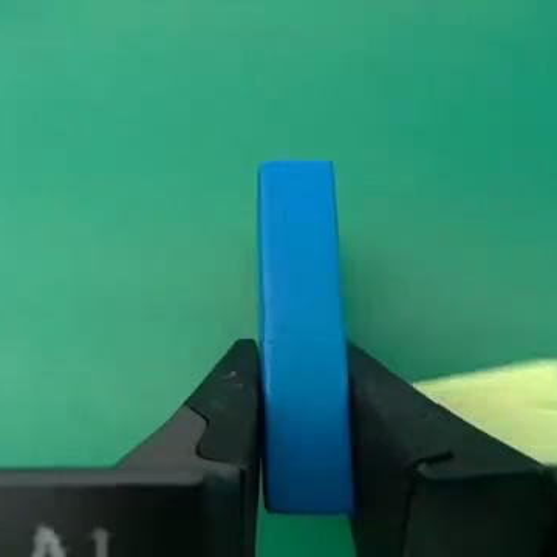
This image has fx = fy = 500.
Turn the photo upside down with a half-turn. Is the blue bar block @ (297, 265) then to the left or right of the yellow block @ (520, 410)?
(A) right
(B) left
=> A
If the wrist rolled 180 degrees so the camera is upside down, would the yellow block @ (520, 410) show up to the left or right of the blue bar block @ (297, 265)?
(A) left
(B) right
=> A
